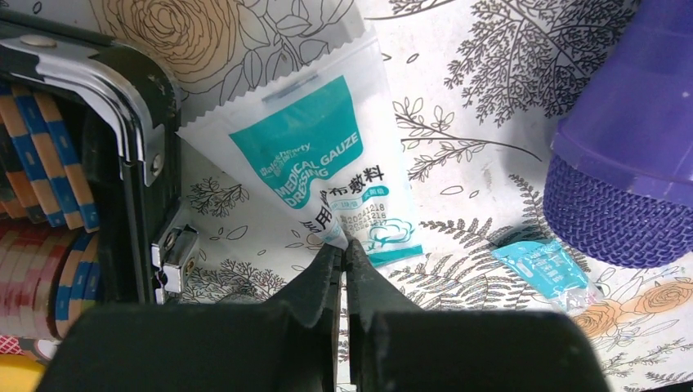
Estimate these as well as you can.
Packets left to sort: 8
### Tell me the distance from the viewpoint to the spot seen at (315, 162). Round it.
11 cm.

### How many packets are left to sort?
There are 8 packets left to sort.

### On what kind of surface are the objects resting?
A white surface with a botanical print

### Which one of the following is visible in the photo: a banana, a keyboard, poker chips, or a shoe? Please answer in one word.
Chips

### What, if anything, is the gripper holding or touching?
The gripper is pinching the edge of a white and teal medical gauze packet.

